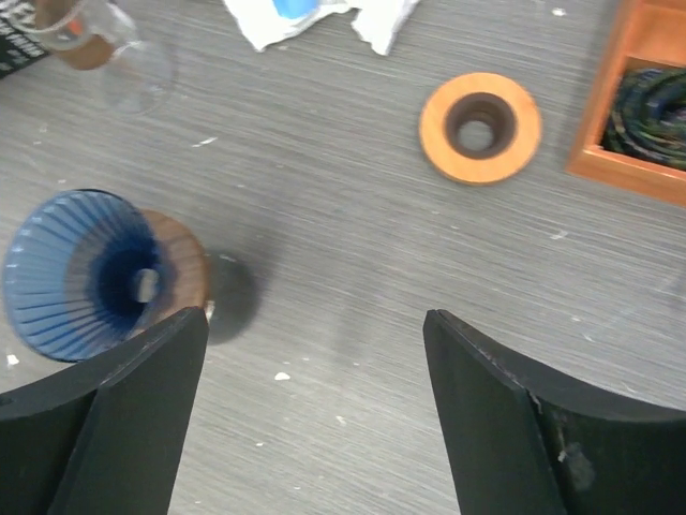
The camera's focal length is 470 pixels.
**How far away does the point at (400, 167) sit from the point where this was shot in cm?**
43.3

**Give the depth of the point at (89, 339) relative to the camera. Report lengths in cm.**
26.6

**How much distance lies between the point at (118, 265) and the point at (89, 339), point to point in cm?**
5.8

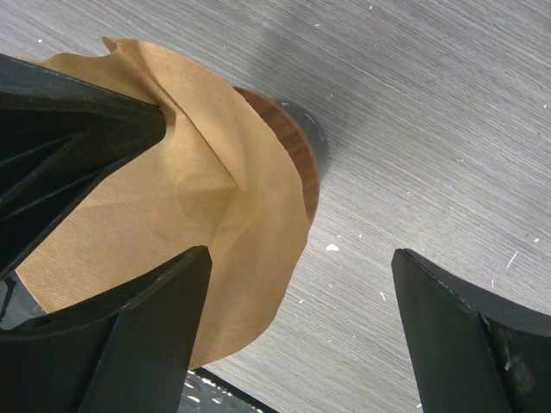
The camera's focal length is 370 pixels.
**How far away does the point at (86, 249) sit from the point where this was shot in cm?**
15.6

**Give the depth of the point at (353, 39) relative to the camera. Report lengths in cm.**
28.6

**How much distance lies between the point at (16, 252) and the point at (86, 249), point to point in cm?**
4.6

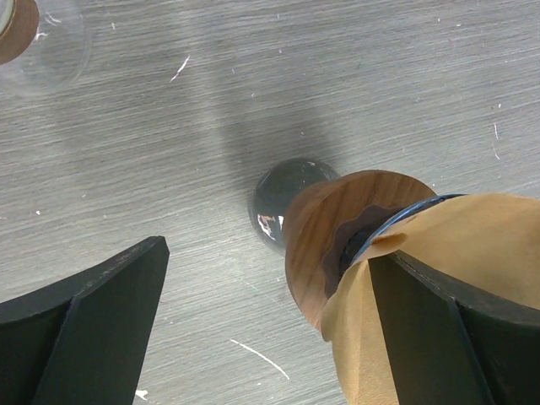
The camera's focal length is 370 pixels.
**How far away does the point at (249, 338) sit from the point where this was shot in cm?**
35.2

**Give the depth of the point at (475, 238) relative to the camera. Report lengths in cm.**
14.4

**How much distance lies between the point at (308, 133) and the point at (176, 48), point to point in cm?**
12.8

